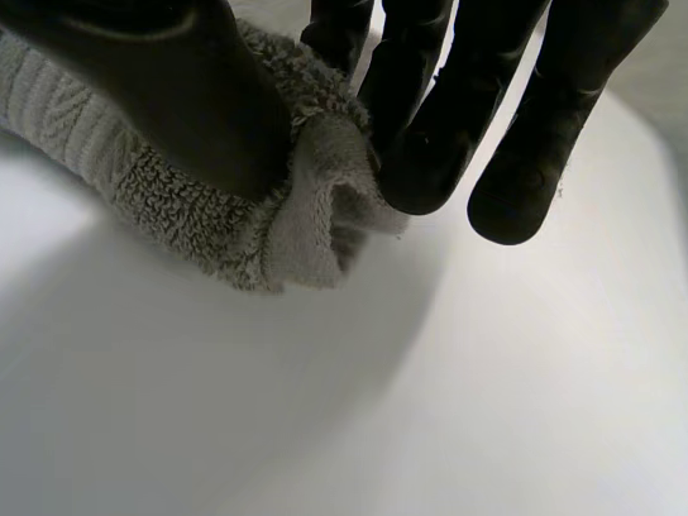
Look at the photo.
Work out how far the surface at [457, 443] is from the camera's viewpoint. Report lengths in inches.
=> Approximately 7.5 inches.
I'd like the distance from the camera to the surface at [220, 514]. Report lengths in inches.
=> The depth is 5.4 inches.
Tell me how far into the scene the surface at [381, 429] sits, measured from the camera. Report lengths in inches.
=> Close to 6.9 inches.
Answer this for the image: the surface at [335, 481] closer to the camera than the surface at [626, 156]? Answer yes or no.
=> Yes.
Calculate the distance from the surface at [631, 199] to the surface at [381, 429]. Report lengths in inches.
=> 13.1 inches
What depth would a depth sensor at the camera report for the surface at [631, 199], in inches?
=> It's roughly 15.7 inches from the lens.
